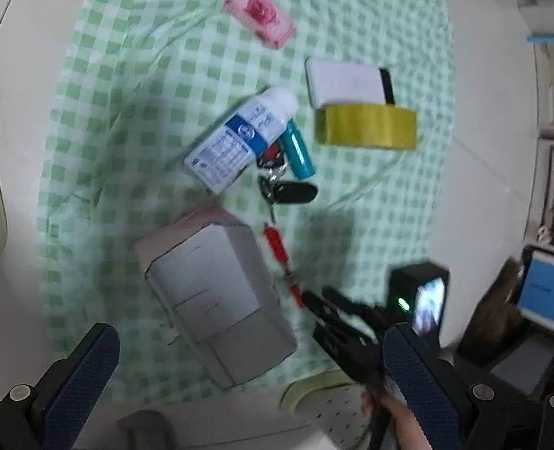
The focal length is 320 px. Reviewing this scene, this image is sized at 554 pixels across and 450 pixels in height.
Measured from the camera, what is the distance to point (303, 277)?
1.444 ft

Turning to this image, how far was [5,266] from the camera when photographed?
291 millimetres

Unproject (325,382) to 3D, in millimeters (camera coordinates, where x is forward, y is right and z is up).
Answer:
(485, 87, -266)

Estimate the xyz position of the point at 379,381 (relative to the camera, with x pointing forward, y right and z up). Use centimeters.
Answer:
(29.1, 11.0, -16.3)

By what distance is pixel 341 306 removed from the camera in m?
0.385

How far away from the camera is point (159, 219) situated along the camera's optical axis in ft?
1.156

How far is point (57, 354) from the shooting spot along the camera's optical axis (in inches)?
13.03

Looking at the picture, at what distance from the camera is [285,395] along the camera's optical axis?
480 mm

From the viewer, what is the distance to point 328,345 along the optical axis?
35.2cm

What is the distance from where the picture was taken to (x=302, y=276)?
17.28 inches

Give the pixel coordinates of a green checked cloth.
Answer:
(160,56)

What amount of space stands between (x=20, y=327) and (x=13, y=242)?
4.78 inches
